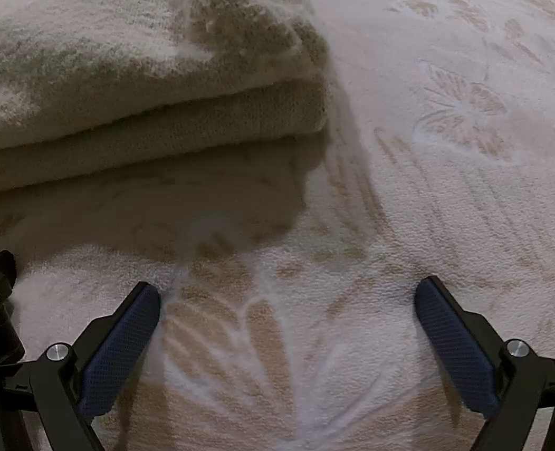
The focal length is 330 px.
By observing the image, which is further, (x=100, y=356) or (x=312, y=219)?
(x=312, y=219)

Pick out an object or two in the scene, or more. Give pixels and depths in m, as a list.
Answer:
- pale pink blanket (469,101): 0.145 m

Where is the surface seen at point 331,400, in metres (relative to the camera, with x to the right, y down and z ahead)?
(0.016, 0.054, 0.088)

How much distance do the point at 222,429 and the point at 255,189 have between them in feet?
0.29

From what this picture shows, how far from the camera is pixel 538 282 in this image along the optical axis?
97mm

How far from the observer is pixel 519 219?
111 mm

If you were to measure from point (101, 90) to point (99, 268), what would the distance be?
67 mm

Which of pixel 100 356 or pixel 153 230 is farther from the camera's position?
pixel 153 230

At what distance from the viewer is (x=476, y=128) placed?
0.14 m

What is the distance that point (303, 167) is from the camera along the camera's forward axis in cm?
12.8

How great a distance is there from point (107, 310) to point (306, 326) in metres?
0.07

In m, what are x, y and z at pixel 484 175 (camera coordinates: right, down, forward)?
(0.091, -0.020, 0.122)

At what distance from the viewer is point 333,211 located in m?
0.12

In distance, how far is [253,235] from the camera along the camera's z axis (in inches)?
4.57

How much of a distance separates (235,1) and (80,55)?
0.06 metres

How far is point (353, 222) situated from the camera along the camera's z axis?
0.12 m

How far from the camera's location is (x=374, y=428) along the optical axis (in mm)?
83
